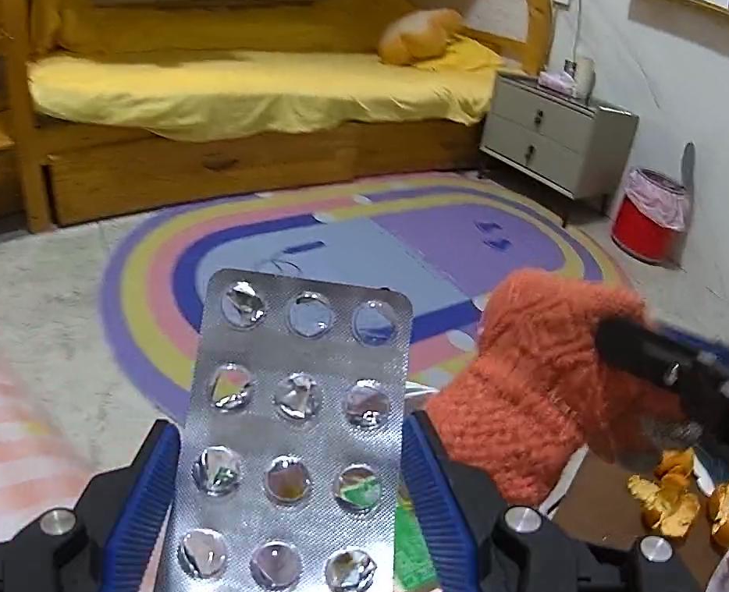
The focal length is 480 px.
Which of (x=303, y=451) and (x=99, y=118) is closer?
(x=303, y=451)

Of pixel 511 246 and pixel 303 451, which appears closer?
pixel 303 451

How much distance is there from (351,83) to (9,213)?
43.93 inches

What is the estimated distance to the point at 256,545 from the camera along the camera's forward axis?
101 mm

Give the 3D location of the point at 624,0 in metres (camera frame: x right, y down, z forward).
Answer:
(1.056, -1.127, 1.399)

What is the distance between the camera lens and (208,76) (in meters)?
1.17

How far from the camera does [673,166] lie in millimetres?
1479

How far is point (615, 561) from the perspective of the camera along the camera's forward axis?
0.231ft

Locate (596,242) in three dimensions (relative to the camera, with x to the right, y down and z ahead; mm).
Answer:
(819, -190, 1540)

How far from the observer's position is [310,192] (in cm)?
144.4

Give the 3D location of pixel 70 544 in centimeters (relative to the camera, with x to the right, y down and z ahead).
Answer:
(-4.6, 4.1, 6.0)

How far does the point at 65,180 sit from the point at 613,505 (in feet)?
4.23

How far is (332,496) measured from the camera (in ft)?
0.36

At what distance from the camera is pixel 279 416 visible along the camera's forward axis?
117 millimetres

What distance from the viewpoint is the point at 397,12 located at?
2.29 m

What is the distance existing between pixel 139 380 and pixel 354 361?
73.4 cm

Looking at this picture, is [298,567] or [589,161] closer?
[298,567]

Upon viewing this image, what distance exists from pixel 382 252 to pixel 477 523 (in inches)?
45.23

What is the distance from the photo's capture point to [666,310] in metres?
1.27

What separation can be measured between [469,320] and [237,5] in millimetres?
2250

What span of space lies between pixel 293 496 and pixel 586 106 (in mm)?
1632

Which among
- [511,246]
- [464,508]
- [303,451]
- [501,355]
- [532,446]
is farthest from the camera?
[511,246]

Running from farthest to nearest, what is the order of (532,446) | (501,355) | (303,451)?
(501,355) > (532,446) > (303,451)
